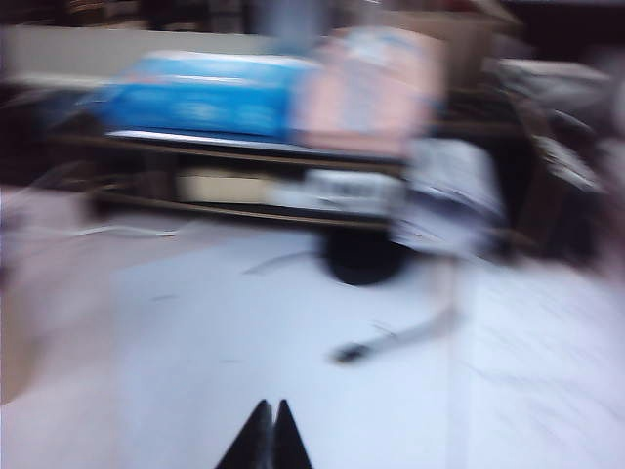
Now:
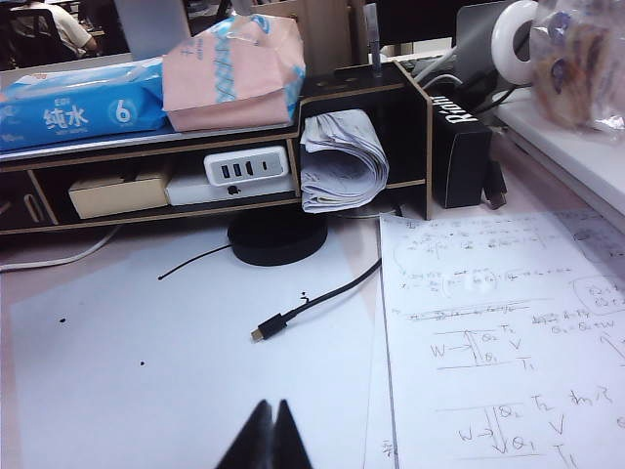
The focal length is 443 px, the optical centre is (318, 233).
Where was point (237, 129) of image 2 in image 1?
[354, 154]
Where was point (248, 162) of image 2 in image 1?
[356, 184]
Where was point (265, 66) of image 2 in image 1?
[394, 101]
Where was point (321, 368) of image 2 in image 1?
[396, 405]
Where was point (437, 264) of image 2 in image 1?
[515, 323]
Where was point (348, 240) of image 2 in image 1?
[430, 274]
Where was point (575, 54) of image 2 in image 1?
out of view
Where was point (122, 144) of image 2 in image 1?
[246, 145]
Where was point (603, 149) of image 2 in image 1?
out of view
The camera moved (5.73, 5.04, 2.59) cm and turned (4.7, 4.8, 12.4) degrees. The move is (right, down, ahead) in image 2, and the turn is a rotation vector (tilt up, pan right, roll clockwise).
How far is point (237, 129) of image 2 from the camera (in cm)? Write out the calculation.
Same point in image 1: (354, 154)
Lens distortion: small
Without the rotation = (354, 154) rotated by (-4.7, -4.8, -12.4) degrees = (303, 189)
Disparity in x = 303 - 237 = 66 px
Pixels from centre = 303 - 318 = -15 px
Depth = (focal length * move right - pixels from centre * move ahead) / disparity = (443 * 5.73 - (-15) * 2.59) / 66 = (2538.39 - (-38.85)) / 66 = 2577.24 / 66 = 39.0 cm
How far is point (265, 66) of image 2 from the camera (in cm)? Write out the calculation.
Same point in image 1: (394, 101)
Lens distortion: small
Without the rotation = (394, 101) rotated by (-4.7, -4.8, -12.4) degrees = (330, 132)
Disparity in y = 132 - 66 = 66 px
Pixels from centre = 132 - 233 = -101 px
Depth = (focal length * move down - pixels from centre * move ahead) / disparity = (443 * 5.04 - (-101) * 2.59) / 66 = (2232.72 - (-261.59)) / 66 = 2494.31 / 66 = 37.8 cm
